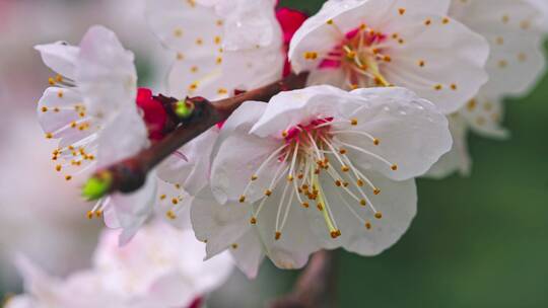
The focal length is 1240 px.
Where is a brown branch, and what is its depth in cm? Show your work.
Position in the image: (188, 132)
Edges: (88, 197), (305, 73)
Size in the image = sqrt((305 - 88)^2 + (197 - 73)^2) = 250 px
Actual size ≈ 2.2 cm
Distance = focal length * actual size / size in the image = 1240 * 2.2 / 250 = 10.9 cm
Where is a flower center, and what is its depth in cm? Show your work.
Position in the image: (319, 171)
Edges: (240, 198), (396, 165)
Size in the image = sqrt((396 - 240)^2 + (198 - 165)^2) = 159 px
Actual size ≈ 1.7 cm
Distance = focal length * actual size / size in the image = 1240 * 1.7 / 159 = 13.3 cm
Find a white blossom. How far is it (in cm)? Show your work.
Position in the image: (317, 174)
Edges: (193, 223), (447, 124)
Size in the image = sqrt((447 - 193)^2 + (223 - 124)^2) = 273 px
Actual size ≈ 2.8 cm
Distance = focal length * actual size / size in the image = 1240 * 2.8 / 273 = 12.7 cm
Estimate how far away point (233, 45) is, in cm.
13.5
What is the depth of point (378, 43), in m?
0.139
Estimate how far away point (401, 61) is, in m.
0.140
